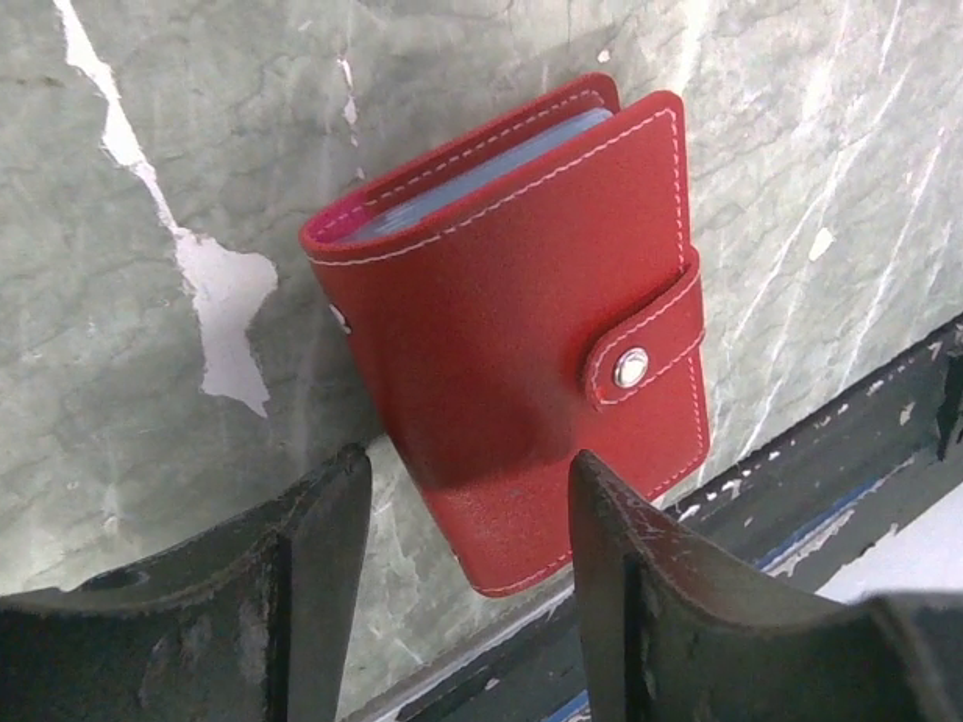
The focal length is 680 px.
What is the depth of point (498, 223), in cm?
11.6
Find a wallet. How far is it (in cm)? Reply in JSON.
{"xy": [504, 261], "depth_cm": 12.1}
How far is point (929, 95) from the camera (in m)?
0.207
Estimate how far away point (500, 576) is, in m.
0.167
